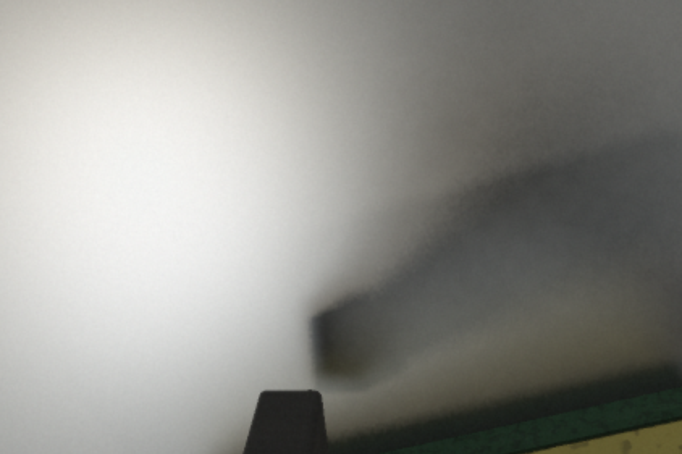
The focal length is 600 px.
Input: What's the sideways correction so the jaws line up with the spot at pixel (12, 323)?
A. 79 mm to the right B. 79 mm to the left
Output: B
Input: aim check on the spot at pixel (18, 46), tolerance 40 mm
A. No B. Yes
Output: A
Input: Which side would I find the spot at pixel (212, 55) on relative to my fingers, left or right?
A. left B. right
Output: A
